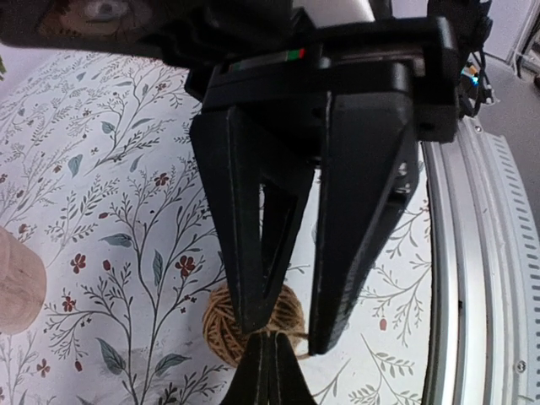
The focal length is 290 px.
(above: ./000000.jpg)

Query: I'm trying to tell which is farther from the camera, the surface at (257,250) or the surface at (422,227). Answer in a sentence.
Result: Of the surface at (257,250) and the surface at (422,227), the more distant from the viewpoint is the surface at (422,227).
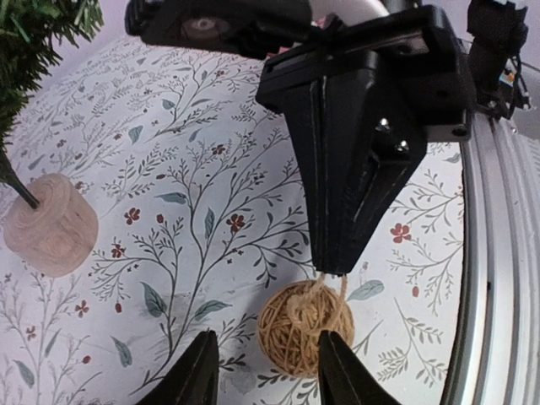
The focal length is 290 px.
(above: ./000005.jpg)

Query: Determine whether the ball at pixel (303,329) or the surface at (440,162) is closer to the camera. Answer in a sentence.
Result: Out of the ball at pixel (303,329) and the surface at (440,162), closest to the camera is the ball at pixel (303,329).
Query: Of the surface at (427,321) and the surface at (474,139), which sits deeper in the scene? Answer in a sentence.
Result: As for the surface at (427,321) and the surface at (474,139), the farther away is the surface at (474,139).
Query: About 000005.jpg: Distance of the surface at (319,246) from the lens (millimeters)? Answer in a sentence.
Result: The camera sees the surface at (319,246) at a depth of 117 millimeters.
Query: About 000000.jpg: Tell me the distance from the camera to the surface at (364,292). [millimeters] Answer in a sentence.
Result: The z-distance from the camera to the surface at (364,292) is 189 millimeters.
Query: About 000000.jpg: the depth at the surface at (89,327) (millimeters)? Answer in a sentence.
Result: The surface at (89,327) sits 169 millimeters from the camera.
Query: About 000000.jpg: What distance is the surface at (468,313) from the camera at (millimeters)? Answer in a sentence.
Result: The depth at the surface at (468,313) is 172 millimeters.
